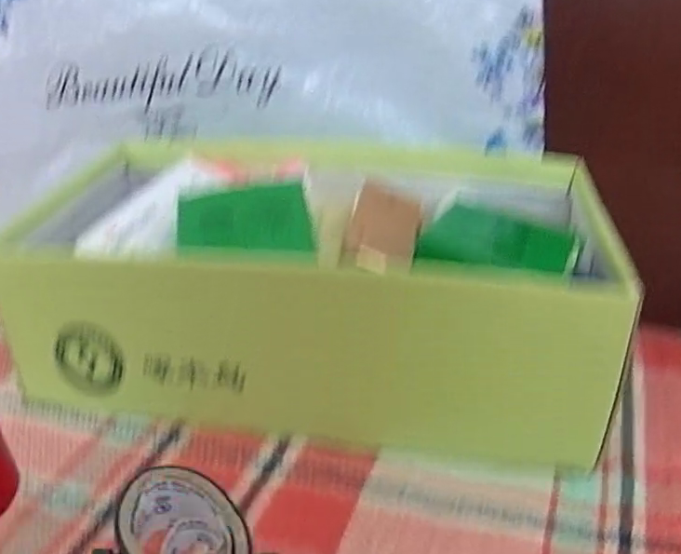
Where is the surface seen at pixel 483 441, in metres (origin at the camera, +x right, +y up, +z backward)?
(0.062, -0.066, -0.283)

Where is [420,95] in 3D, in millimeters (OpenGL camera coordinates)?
(49, 106, -396)

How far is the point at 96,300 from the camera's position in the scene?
28.7cm

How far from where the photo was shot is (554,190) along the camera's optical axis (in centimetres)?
38.7

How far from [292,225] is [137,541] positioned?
0.193 m

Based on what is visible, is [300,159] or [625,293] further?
[300,159]

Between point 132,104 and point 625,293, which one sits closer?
point 625,293

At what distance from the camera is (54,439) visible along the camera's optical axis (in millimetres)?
296

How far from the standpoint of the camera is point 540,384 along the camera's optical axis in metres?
0.267

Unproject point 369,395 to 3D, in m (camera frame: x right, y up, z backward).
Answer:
(0.012, -0.048, -0.283)

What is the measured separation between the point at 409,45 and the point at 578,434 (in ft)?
0.760

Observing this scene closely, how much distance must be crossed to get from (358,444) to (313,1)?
253 mm

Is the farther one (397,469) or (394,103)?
(394,103)

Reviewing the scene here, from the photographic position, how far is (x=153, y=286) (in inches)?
11.02

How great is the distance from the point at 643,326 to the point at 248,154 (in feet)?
0.857

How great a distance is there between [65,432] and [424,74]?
0.277 meters

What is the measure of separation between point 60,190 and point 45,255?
7.6 cm

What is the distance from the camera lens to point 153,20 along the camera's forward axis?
1.357ft

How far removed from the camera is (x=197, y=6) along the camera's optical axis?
0.404 m

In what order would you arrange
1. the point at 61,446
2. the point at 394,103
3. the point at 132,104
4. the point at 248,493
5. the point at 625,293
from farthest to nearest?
1. the point at 132,104
2. the point at 394,103
3. the point at 61,446
4. the point at 248,493
5. the point at 625,293

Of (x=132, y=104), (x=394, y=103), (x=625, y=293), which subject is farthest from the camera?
(x=132, y=104)

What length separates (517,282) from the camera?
0.253 m

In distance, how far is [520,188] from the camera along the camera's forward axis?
15.37 inches
